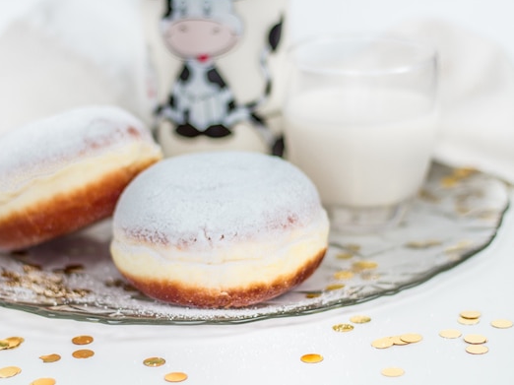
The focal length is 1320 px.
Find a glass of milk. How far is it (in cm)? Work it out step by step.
Position in the image: (362, 125)
Opposite edges: (356, 36), (368, 231)
Span in pixels = sqrt((368 - 356)**2 + (231 - 36)**2) = 195 px
Actual span ~ 9.1 cm
Distance from the camera = focal length * actual span / span in pixels = 1320 * 9.1 / 195 = 61.6 cm
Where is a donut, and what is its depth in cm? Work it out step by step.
Position in the image: (219, 229)
Opposite edges: (112, 237), (327, 222)
Span in pixels = sqrt((327 - 112)**2 + (237 - 222)**2) = 216 px
Actual span ~ 8.5 cm
Distance from the camera = focal length * actual span / span in pixels = 1320 * 8.5 / 216 = 51.9 cm
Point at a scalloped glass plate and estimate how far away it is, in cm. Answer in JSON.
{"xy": [337, 283], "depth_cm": 54.6}
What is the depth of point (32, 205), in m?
0.56
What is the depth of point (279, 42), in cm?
64.0
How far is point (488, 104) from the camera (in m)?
0.70
